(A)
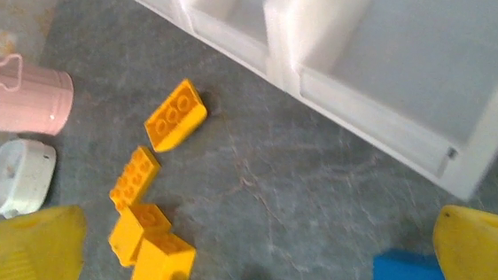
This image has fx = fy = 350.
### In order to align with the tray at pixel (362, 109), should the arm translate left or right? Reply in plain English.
Right, as far as I can tell.

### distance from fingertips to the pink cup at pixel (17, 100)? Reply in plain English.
roughly 422 mm

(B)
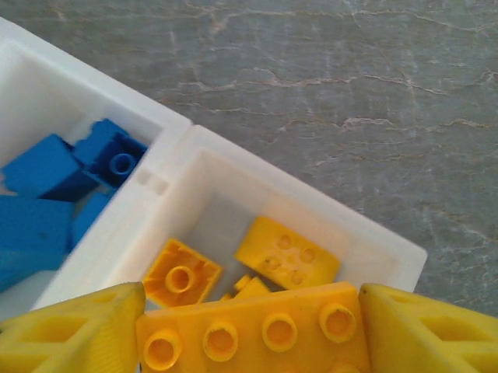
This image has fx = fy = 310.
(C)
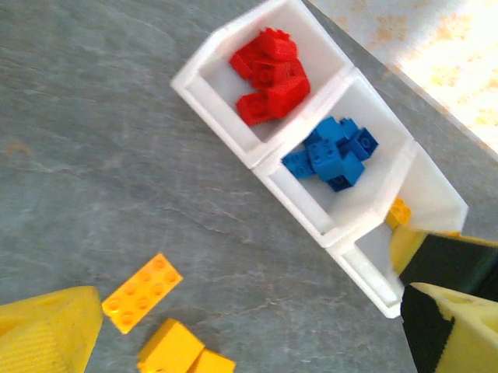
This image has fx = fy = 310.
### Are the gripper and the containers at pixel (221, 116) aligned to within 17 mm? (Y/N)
N

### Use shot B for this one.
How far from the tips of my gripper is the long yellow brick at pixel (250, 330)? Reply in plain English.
Around 14 mm, I'd say.

